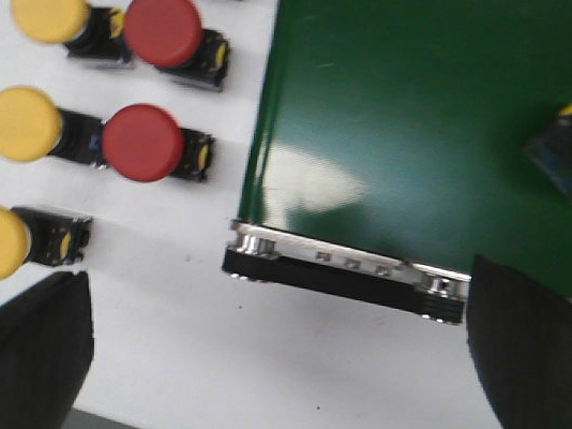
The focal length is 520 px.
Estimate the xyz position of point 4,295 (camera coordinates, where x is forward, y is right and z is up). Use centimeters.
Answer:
(33.0, -17.4, -5.0)

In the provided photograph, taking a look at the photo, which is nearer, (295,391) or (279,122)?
(279,122)

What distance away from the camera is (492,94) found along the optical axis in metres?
0.234

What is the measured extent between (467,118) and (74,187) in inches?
9.13

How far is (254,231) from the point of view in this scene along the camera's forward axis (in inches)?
9.55

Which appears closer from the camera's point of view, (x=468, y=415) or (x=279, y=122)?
(x=279, y=122)

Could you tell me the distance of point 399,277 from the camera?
26.2 cm

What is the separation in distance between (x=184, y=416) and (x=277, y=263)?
135mm

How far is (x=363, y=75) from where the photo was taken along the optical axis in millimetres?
239

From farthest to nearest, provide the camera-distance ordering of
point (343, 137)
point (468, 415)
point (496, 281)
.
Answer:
point (468, 415)
point (343, 137)
point (496, 281)

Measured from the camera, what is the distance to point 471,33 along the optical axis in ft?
0.767

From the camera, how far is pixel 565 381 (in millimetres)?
76

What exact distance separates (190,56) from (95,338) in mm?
183

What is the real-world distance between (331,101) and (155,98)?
12.9 centimetres

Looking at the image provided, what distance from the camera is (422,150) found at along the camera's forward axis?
237 mm

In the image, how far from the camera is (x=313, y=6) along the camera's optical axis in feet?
0.787

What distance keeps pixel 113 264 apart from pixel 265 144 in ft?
0.458

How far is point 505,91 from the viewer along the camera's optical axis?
23.3 centimetres

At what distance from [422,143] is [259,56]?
0.124 meters

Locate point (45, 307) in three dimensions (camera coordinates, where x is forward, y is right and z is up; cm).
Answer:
(8.2, -3.7, -1.4)

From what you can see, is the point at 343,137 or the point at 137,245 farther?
the point at 137,245

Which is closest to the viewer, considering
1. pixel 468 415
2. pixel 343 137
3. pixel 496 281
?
pixel 496 281

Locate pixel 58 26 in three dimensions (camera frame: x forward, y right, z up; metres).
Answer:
(0.247, -0.109, 0.090)
